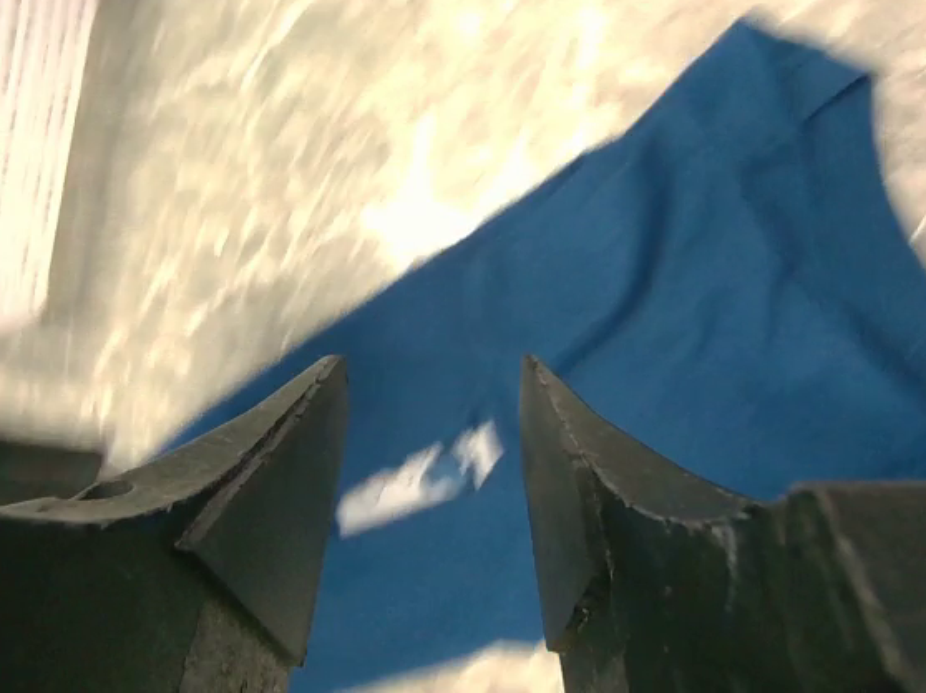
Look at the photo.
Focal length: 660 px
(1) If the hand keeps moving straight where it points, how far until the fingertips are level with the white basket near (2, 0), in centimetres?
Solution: 33.0 cm.
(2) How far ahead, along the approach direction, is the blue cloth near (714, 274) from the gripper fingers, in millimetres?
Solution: 137 mm.
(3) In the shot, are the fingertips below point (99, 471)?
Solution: No.
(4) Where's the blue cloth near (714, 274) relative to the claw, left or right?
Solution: Right.
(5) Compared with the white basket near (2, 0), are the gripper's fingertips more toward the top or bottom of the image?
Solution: Bottom.
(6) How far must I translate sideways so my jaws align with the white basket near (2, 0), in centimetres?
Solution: Left: 29.0 cm.
